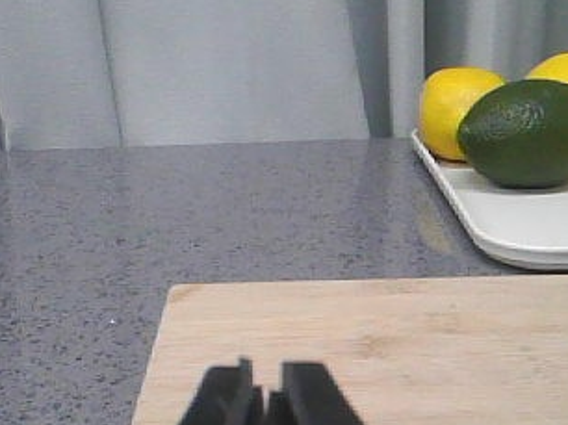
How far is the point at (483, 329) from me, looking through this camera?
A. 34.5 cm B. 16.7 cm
A.
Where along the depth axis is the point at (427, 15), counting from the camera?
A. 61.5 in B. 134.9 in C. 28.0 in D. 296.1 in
C.
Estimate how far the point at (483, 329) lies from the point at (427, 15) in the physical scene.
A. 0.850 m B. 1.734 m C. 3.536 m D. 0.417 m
D.
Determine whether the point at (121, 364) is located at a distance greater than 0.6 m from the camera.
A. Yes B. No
B.
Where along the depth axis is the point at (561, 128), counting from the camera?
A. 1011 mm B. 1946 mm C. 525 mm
C.
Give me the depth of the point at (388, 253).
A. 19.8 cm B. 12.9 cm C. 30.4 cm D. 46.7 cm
D.
